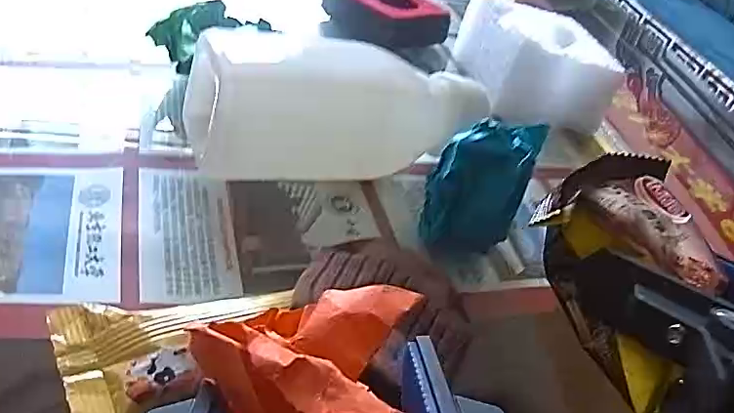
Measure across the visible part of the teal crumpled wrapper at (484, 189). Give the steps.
Physical size ≈ 3.8 cm
Opposite edges: (431, 169), (520, 203)
Size in pixels = √((520 - 431)² + (203 - 169)²) = 95 px
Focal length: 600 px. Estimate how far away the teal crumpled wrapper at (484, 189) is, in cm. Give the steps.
Distance = focal length × physical size / size in pixels = 600 × 3.8 / 95 = 24.0 cm
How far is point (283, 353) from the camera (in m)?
0.096
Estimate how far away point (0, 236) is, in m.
0.202
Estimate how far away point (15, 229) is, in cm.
20.7
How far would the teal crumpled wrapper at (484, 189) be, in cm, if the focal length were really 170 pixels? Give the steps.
Distance = focal length × physical size / size in pixels = 170 × 3.8 / 95 = 6.8 cm
